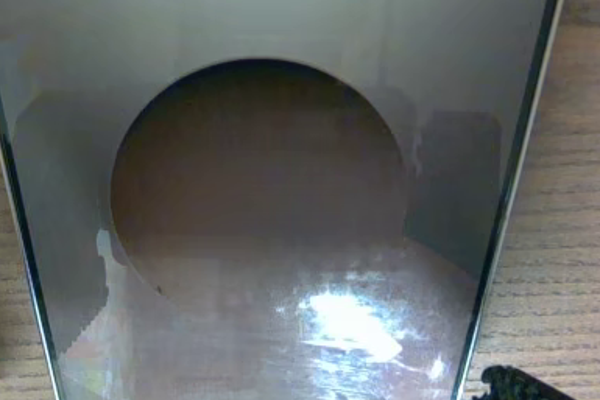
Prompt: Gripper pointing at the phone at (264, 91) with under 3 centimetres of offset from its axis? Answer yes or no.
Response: no

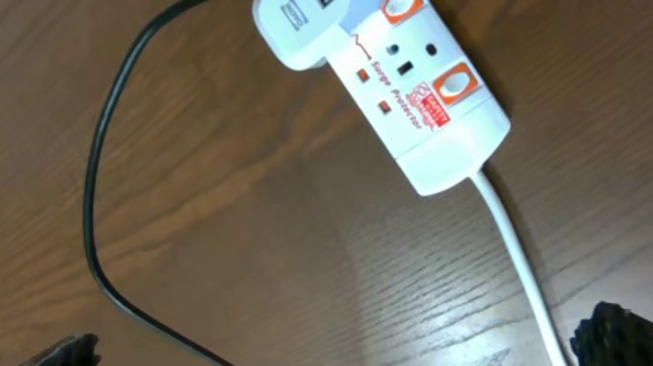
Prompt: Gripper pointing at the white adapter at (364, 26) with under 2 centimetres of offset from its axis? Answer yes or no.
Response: no

